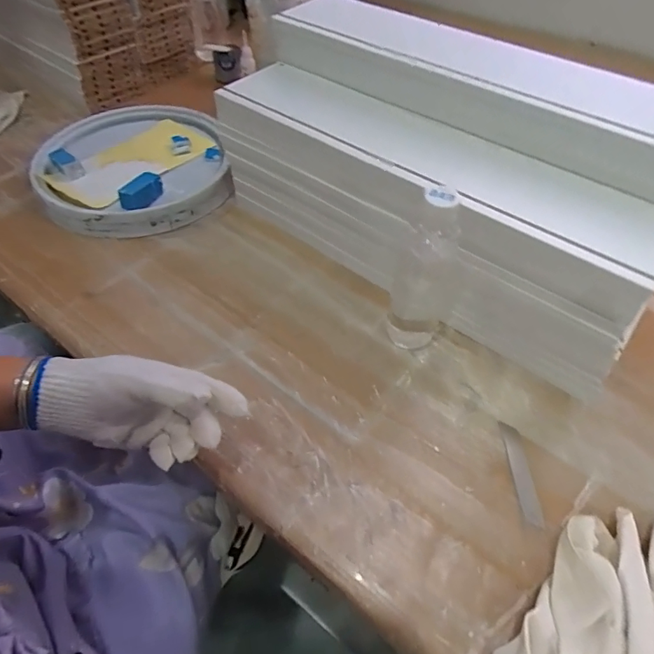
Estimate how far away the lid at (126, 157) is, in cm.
69.6
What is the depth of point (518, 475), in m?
0.43
